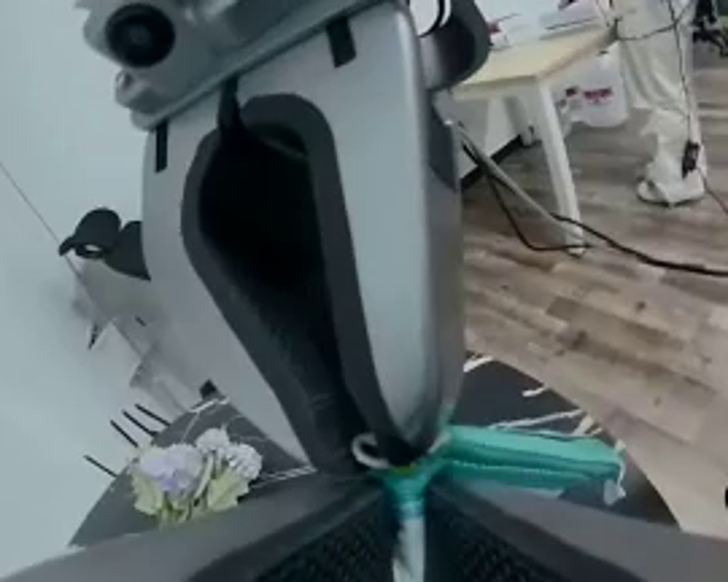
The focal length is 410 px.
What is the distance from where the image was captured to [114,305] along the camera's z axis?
60.06 inches

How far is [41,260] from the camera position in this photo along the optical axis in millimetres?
1294

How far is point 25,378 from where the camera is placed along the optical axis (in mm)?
889

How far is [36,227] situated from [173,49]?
1703mm

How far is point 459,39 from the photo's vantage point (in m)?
0.124

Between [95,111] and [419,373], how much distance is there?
1.761 m

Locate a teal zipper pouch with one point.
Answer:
[529,462]

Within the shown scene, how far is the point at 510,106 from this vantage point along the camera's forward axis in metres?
2.355

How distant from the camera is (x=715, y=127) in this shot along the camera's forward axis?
1.703 m

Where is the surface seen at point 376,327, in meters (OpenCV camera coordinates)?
(0.003, 0.009, 0.098)

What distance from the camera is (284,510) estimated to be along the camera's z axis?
2.72 inches

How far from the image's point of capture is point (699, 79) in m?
2.189

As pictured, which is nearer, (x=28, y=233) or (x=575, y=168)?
(x=28, y=233)

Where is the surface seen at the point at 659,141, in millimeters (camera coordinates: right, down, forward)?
(1280, -656, 1457)

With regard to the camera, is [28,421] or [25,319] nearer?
[28,421]

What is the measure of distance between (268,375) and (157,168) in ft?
0.262

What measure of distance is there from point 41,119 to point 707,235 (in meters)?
2.541

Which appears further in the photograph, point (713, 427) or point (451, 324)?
point (713, 427)
